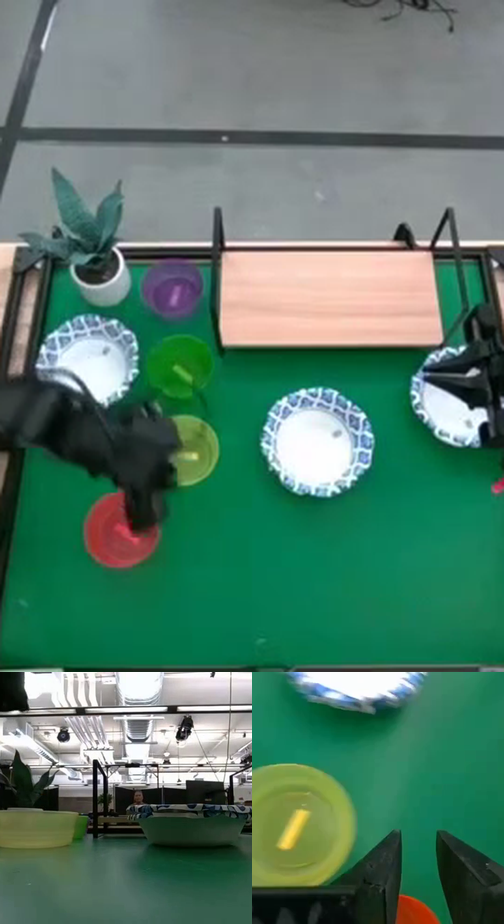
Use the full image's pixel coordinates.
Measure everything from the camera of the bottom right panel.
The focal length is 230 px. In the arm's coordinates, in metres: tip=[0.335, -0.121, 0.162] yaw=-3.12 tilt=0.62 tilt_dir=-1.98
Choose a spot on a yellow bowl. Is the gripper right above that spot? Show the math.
Yellow bowl: pixel (281, 826)
Going straight down, the gripper lands at: (367, 844)
Gap right in the picture: about -0.095 m
Gap up in the picture: about 0.019 m
Picture right, in the arm's axes = (cos(yaw), sin(yaw)) = (cos(-3.12), sin(-3.12)) = (-1.000, -0.022)
Picture up, in the arm's axes = (-sin(yaw), cos(yaw)) = (0.022, -1.000)
Move = gap right * picture right + gap up * picture up = -0.095 * (-1.000, -0.022) + 0.019 * (0.022, -1.000) = (0.095, -0.017) m
Target = tip + move = (0.335, -0.121) + (0.095, -0.017) = (0.430, -0.138) m
Length of the move = sqrt(0.095^2 + (-0.017)^2) = 0.097 m
Lined up (within 0.02 m)? 0.097 >= 0.02, so no
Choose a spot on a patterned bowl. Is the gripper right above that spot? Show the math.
Patterned bowl: pixel (356, 688)
Going straight down, the gripper lands at: (367, 844)
Gap right in the picture: about -0.024 m
Gap up in the picture: about 0.168 m
Picture right, in the arm's axes = (cos(yaw), sin(yaw)) = (cos(-3.12), sin(-3.12)) = (-1.000, -0.022)
Picture up, in the arm's axes = (-sin(yaw), cos(yaw)) = (0.022, -1.000)
Move = gap right * picture right + gap up * picture up = -0.024 * (-1.000, -0.022) + 0.168 * (0.022, -1.000) = (0.028, -0.167) m
Target = tip + move = (0.335, -0.121) + (0.028, -0.167) = (0.363, -0.288) m
Length of the move = sqrt(0.028^2 + (-0.167)^2) = 0.169 m
Lined up (within 0.02 m)? 0.169 >= 0.02, so no
